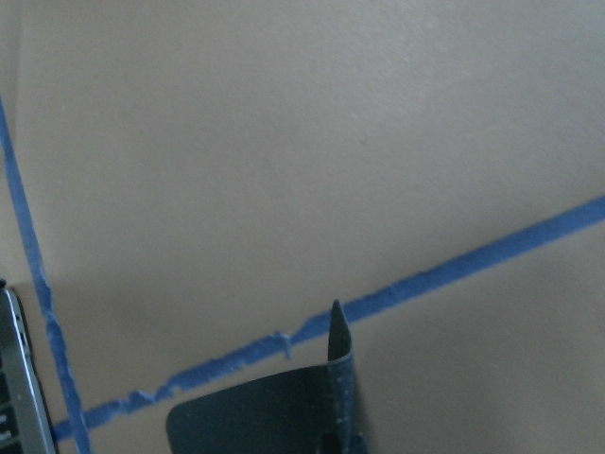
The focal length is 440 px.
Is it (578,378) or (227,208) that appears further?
(227,208)

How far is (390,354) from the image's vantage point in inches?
8.03

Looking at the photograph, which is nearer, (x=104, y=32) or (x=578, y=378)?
(x=578, y=378)

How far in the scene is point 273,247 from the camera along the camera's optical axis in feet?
0.74

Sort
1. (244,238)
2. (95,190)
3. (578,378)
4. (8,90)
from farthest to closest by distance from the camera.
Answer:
1. (8,90)
2. (95,190)
3. (244,238)
4. (578,378)

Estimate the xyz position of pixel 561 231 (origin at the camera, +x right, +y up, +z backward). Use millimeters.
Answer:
(115, -3, -195)

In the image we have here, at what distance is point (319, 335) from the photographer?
213 millimetres

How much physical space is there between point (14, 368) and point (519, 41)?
0.31 meters

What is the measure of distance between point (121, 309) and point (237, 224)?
8.1 cm

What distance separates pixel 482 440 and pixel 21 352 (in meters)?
0.24

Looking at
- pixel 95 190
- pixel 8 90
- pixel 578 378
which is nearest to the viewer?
pixel 578 378

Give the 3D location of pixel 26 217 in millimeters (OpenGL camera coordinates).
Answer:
(-167, 5, -264)

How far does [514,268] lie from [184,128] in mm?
185

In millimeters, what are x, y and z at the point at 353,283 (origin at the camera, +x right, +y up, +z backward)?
(24, -28, -212)

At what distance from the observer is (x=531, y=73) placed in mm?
208

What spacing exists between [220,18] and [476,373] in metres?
0.23

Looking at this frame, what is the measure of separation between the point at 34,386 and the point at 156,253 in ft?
0.33

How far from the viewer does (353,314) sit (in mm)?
210

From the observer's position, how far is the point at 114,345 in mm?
237

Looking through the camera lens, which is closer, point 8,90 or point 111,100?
point 111,100

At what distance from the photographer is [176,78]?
253mm

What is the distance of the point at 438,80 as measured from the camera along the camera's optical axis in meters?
0.22

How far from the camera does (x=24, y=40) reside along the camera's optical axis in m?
0.28
